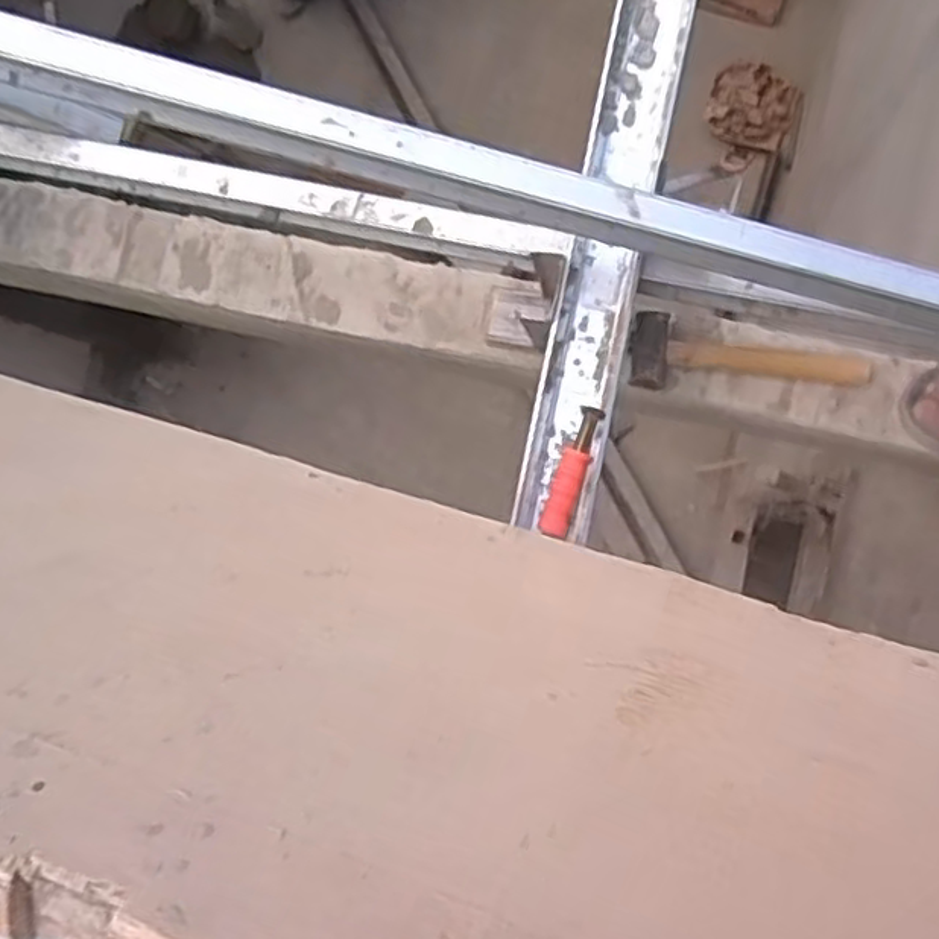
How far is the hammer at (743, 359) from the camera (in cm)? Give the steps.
Edges: (629, 361), (870, 361)
True size across the line of sight ≈ 29.0 cm
Apparent size = 870 - 629 = 241 px
Focal length ≈ 890 px
Depth = focal length * true size / apparent size = 890 * 29.0 / 241 = 107.1 cm
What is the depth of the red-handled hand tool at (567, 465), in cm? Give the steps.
Edges: (590, 407), (550, 538)
True size across the line of sight ≈ 14.0 cm
Apparent size = sqrt((590 - 550)^2 + (538 - 407)^2) = 137 px
Depth = focal length * true size / apparent size = 890 * 14.0 / 137 = 90.9 cm
